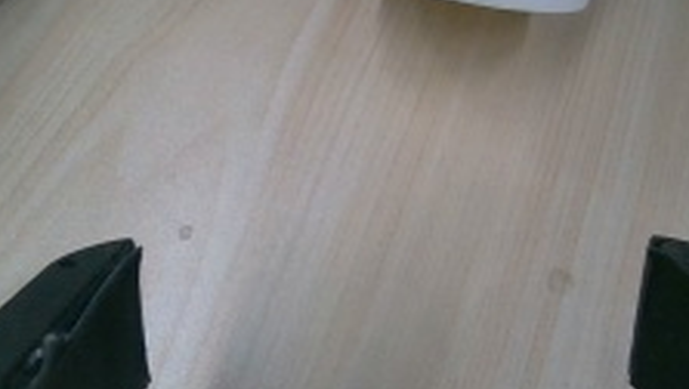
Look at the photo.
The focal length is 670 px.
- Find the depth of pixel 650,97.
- Looks like 0.180 meters.
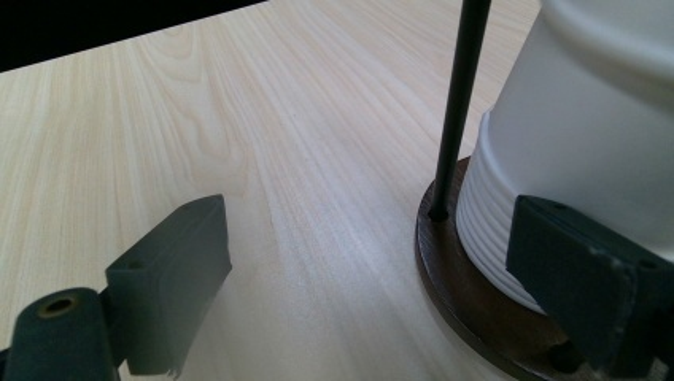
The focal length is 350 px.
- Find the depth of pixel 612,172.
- Looks like 0.078 meters.
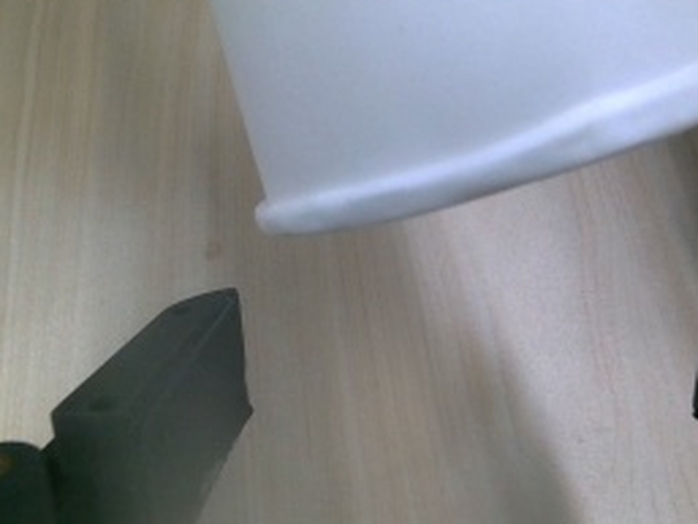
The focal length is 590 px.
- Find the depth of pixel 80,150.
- Looks like 0.219 meters.
